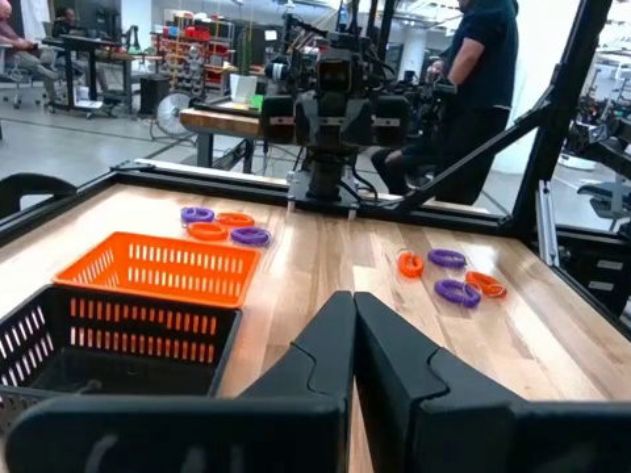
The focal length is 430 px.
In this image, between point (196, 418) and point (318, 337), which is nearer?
point (196, 418)

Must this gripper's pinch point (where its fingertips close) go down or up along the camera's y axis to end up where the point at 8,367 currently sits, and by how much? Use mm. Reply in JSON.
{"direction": "down", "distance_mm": 70}

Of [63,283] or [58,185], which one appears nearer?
[63,283]

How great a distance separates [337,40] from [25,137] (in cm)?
362.6

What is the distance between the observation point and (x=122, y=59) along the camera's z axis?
11.647 feet

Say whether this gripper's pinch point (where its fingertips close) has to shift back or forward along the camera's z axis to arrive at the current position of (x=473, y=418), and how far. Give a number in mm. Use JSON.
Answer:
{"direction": "back", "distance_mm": 65}

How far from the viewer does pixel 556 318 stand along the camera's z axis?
20.18 inches

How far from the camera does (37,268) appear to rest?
18.08 inches

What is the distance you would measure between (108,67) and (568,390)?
13.682 feet

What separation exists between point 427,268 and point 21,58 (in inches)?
164.00

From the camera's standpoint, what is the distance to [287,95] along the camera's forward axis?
1.875 feet

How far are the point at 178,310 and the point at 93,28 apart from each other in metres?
3.973

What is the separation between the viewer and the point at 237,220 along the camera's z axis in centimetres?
66.5

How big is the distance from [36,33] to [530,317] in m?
4.260

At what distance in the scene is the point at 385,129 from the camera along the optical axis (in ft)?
1.839

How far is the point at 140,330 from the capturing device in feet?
1.132

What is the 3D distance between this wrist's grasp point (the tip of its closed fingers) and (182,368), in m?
0.280

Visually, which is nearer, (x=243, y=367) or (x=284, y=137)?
(x=243, y=367)

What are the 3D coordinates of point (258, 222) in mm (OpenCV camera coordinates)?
(-90, -22, 678)

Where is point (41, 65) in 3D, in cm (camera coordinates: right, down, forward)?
(-228.1, -142.8, 355.0)

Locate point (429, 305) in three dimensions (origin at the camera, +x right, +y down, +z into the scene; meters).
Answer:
(0.135, 0.082, 0.501)

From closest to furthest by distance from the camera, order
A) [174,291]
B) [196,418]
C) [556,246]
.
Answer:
[196,418] → [174,291] → [556,246]

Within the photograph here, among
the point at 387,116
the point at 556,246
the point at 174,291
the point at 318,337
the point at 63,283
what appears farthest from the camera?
the point at 556,246

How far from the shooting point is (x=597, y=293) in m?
0.732

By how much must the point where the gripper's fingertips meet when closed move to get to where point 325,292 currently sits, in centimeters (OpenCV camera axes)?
(0.0, 4.5, 38.8)

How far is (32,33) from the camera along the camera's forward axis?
136.35 inches

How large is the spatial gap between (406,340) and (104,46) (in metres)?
4.099
